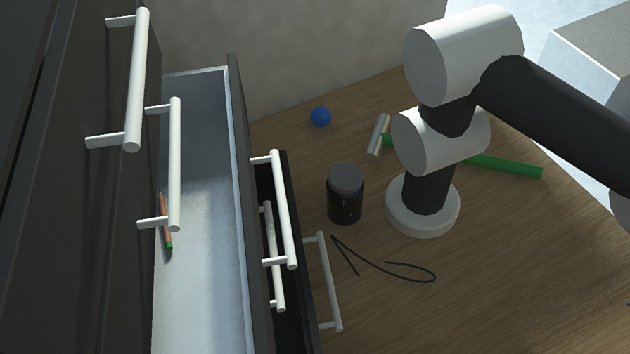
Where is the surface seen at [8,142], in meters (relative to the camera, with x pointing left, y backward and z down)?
(0.160, -0.249, -0.018)

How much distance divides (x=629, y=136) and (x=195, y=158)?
527mm

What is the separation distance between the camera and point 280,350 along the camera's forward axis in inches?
27.27

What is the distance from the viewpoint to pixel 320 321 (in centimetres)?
72.6

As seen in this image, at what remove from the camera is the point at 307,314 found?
62.8 cm

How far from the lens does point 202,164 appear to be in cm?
64.1

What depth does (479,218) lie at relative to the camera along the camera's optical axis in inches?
32.64

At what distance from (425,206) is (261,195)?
0.29 metres

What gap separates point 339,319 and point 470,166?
413mm

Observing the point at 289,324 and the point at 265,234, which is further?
the point at 265,234

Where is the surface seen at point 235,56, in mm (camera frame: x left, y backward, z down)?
(106, -632, -160)

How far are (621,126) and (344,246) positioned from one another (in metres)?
0.43

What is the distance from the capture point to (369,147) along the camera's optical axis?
2.973ft

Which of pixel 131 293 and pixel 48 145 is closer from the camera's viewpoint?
pixel 48 145

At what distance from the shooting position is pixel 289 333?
70.7cm

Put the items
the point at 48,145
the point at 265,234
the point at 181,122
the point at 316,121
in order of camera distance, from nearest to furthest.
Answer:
the point at 48,145 → the point at 181,122 → the point at 265,234 → the point at 316,121

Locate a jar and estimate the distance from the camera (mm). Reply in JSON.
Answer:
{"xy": [344, 194], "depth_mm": 751}

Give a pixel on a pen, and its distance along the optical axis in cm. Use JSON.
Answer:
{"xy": [165, 232], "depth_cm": 56.7}

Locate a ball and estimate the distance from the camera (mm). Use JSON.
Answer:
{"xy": [320, 116], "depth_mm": 943}

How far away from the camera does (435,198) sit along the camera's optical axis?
758 millimetres
